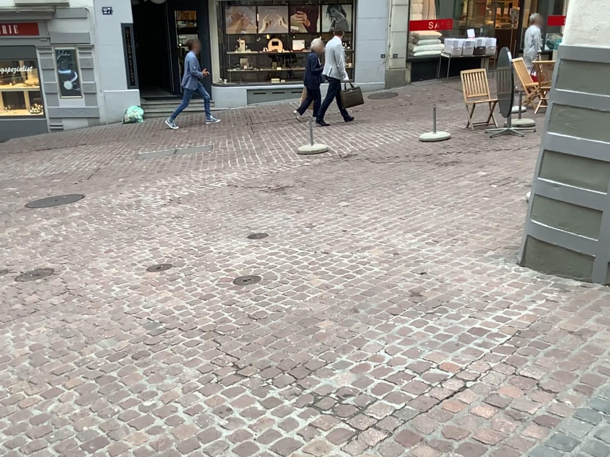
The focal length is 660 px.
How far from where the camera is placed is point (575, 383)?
2764mm

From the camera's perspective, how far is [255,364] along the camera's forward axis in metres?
3.29

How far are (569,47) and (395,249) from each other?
179 centimetres

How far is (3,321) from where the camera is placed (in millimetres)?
4304

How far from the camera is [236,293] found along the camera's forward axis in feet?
14.1

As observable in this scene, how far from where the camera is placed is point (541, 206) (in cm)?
413

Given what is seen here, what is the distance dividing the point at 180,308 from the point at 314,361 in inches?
48.3

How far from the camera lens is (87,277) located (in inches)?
195

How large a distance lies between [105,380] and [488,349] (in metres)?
1.88

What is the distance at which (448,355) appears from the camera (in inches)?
123

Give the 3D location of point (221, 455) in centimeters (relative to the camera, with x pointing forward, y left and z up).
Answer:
(258, 33, -88)

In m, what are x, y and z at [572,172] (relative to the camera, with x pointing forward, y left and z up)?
(3.91, -1.58, 0.33)

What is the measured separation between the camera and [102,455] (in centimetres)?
267

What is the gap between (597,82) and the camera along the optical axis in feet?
12.2

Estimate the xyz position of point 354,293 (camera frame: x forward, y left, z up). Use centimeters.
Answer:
(407, -31, -40)

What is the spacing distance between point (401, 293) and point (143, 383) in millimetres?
1604
